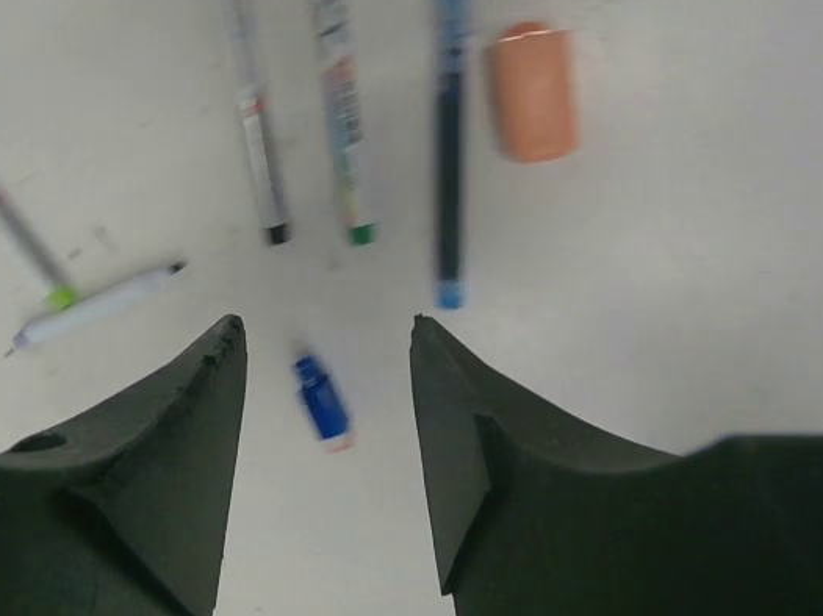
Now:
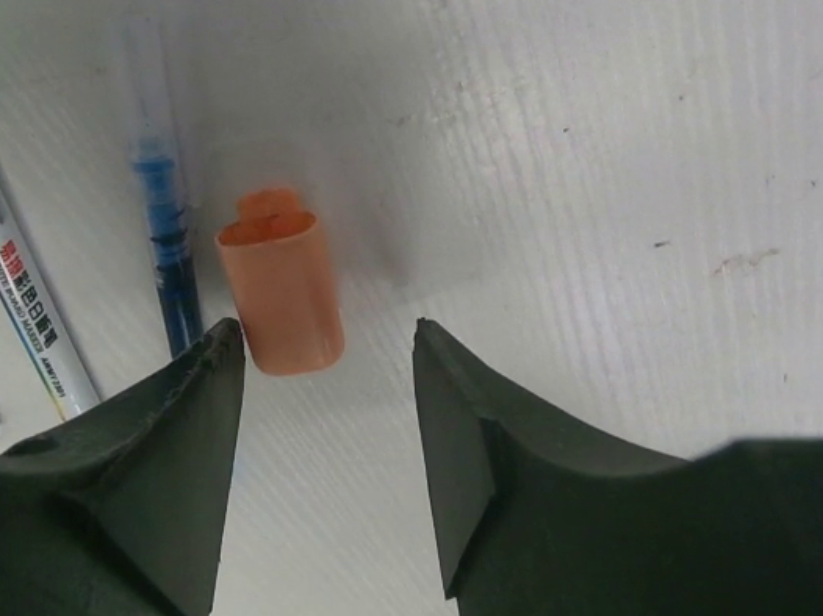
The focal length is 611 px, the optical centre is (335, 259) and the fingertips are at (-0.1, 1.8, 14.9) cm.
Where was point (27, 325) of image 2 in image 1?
[341, 123]
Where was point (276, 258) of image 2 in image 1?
[530, 54]
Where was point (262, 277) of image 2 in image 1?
[519, 67]
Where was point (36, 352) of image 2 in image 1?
[341, 148]
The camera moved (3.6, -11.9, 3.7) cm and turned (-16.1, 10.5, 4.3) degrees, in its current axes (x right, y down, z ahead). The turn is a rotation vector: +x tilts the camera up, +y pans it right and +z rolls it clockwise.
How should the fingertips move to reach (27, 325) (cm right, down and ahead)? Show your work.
In image 1: (341, 123)
Lens distortion: small
Corrected for the turn = (341, 123) rotated by (16.1, -10.5, -4.3) degrees = (203, -75)
Shift in y = -75 - 325 = -400 px
Pixels from centre = -75 - 259 = -334 px
Depth = (focal length × move down - pixels from centre × move ahead) / shift = (611 × (-11.9) - (-334) × 3.7) / (-400) = (-7270.9 - (-1235.8)) / (-400) = -6035.1 / (-400) = 15.1 cm
Right of the camera = (x - centre x) × depth / focal length = (27 - 335) × 15.1 / 611 = -7.6 cm
Down from the camera = (y - centre y) × depth / focal length = (325 - 259) × 15.1 / 611 = 1.6 cm
Offset = (right, down, depth) - fingertips = (-7.6, 1.6, 15.1) - (-0.1, 1.8, 14.9) = (-7.5, -0.2, 0.2) cm
Between the fingers? no
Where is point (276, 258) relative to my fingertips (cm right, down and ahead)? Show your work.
In image 1: (530, 54)
Lens distortion: small
Corrected for the turn = (530, 54) rotated by (16.1, -10.5, -4.3) degrees = (407, -161)
Shift in y = -161 - 258 = -419 px
Pixels from centre = -161 - 259 = -420 px
Depth = (focal length × move down - pixels from centre × move ahead) / shift = (611 × (-11.9) - (-420) × 3.7) / (-419) = (-7270.9 - (-1554)) / (-419) = -5716.9 / (-419) = 13.6 cm
Right of the camera = (x - centre x) × depth / focal length = (276 - 335) × 13.6 / 611 = -1.3 cm
Down from the camera = (y - centre y) × depth / focal length = (258 - 259) × 13.6 / 611 = 0.0 cm
Offset = (right, down, depth) - fingertips = (-1.3, 0.0, 13.6) - (-0.1, 1.8, 14.9) = (-1.2, -1.8, -1.3) cm
Between the fingers? no
